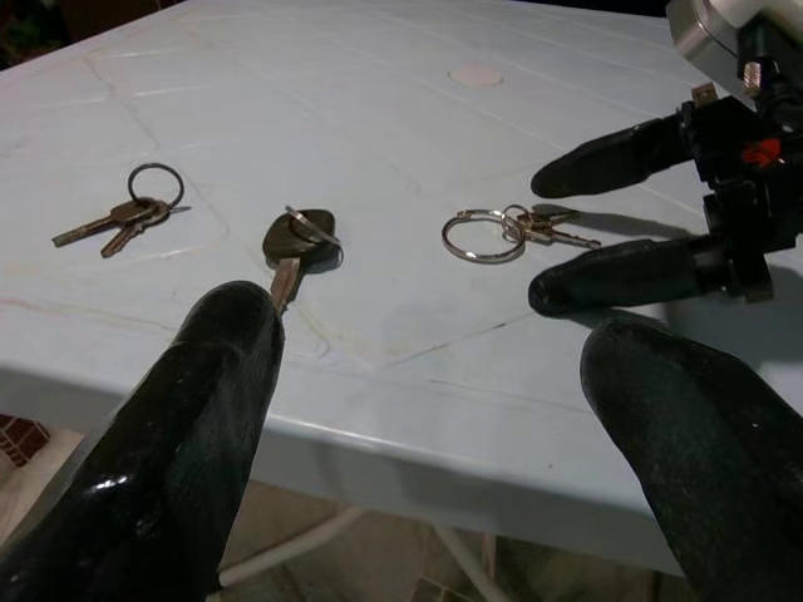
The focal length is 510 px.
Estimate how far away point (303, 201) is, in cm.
28.1
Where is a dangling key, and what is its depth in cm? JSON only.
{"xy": [296, 247], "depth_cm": 23.2}
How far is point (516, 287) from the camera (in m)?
0.232
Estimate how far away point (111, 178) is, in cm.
29.3
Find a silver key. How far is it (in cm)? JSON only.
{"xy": [138, 210], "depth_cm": 26.2}
